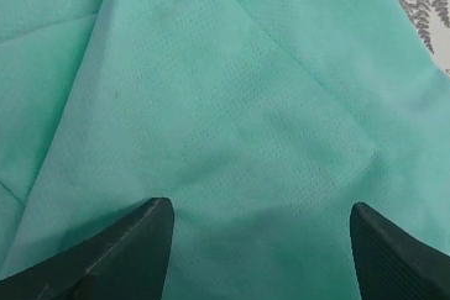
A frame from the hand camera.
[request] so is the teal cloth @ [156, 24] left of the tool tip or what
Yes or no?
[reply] yes
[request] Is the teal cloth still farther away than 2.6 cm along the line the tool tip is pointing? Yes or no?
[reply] yes
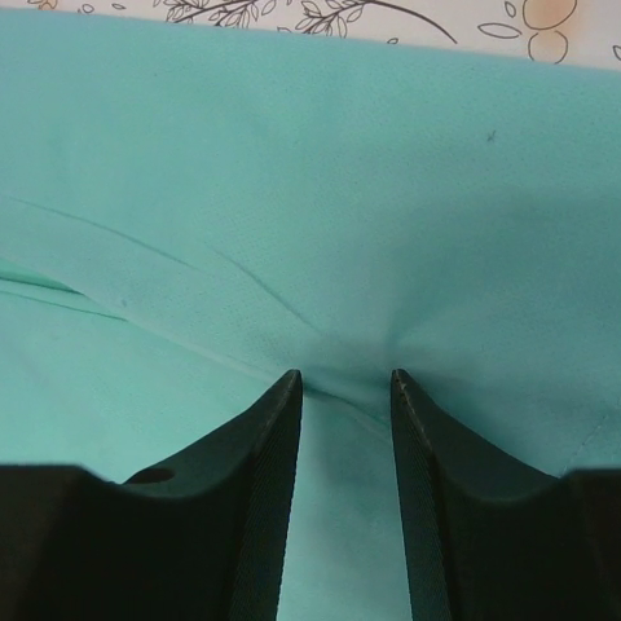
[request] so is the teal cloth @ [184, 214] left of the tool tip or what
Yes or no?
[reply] yes
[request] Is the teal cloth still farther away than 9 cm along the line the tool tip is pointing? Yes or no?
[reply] no
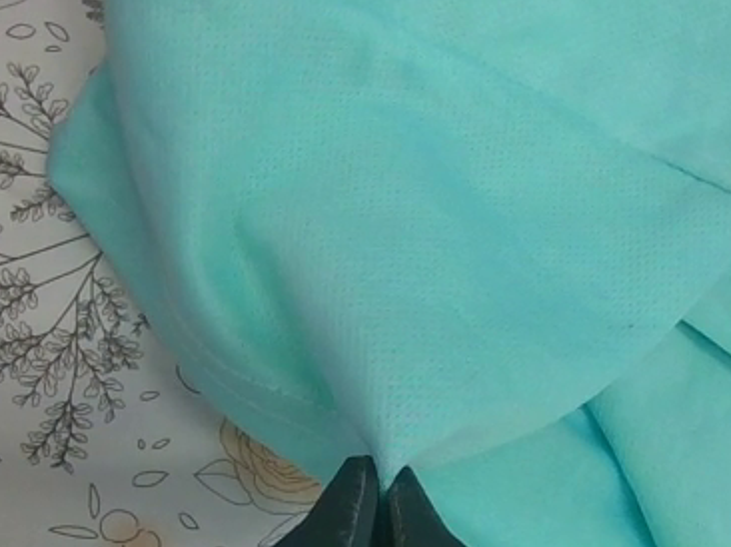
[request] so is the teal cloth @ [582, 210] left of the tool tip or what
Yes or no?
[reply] no
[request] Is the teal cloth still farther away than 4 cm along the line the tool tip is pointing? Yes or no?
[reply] yes
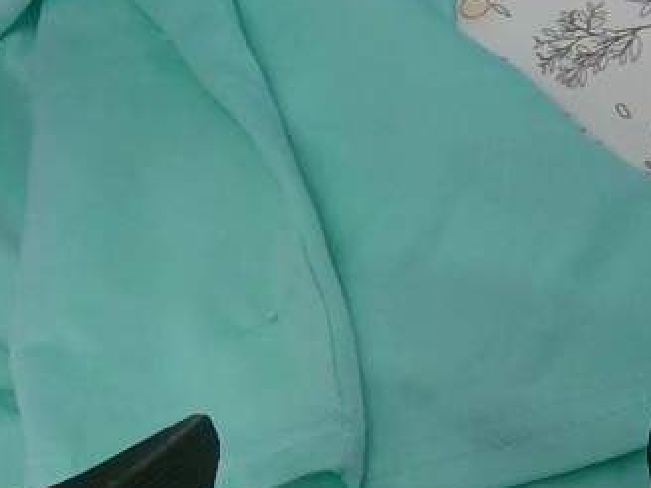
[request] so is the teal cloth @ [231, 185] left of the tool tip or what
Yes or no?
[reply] yes
